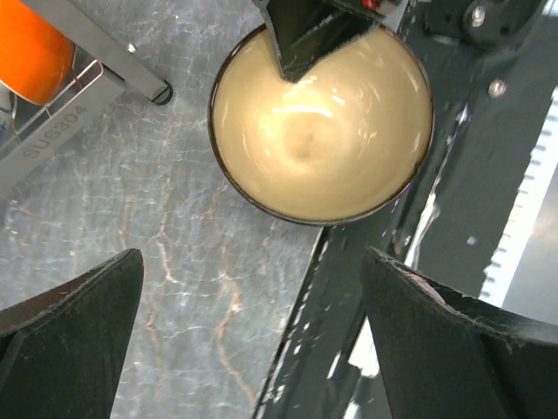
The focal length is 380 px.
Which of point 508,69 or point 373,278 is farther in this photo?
point 508,69

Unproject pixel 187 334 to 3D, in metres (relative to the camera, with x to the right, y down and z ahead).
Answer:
(-0.078, 0.106, 0.314)

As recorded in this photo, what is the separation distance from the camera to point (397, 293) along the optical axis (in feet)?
0.367

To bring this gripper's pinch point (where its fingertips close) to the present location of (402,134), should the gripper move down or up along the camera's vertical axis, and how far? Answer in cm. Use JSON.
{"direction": "up", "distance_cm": 6.5}

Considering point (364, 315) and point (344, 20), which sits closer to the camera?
point (344, 20)

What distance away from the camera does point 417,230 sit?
28.3 centimetres

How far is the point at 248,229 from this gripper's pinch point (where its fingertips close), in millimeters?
163

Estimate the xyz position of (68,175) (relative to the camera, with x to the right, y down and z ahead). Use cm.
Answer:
(-20.5, -3.3, 35.2)

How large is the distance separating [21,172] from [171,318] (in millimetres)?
176

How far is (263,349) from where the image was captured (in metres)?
0.300

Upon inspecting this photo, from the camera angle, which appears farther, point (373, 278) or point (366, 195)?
point (366, 195)

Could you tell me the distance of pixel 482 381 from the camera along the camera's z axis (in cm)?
7.2

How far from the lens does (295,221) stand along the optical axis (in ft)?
0.705

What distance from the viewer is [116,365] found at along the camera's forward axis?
0.381ft

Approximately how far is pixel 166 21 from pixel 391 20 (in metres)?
0.201

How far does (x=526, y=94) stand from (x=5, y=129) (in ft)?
1.329

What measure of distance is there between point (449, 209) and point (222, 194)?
17.5cm

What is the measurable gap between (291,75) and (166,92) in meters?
0.134

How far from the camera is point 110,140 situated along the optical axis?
13.62 inches

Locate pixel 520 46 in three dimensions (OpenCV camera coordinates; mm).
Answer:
(172, -116, 279)

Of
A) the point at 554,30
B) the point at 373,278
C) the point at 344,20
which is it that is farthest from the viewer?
the point at 554,30

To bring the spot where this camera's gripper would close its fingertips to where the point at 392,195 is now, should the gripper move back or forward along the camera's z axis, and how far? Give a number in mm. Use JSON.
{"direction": "forward", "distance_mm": 69}

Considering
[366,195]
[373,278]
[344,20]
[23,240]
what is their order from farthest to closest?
[23,240], [366,195], [344,20], [373,278]

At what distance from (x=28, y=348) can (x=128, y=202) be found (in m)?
0.283

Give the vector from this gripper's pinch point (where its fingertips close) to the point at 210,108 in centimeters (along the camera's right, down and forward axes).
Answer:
(-2.9, -7.9, 7.2)

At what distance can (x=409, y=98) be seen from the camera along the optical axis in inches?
9.16

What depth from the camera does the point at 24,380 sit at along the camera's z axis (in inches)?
2.72
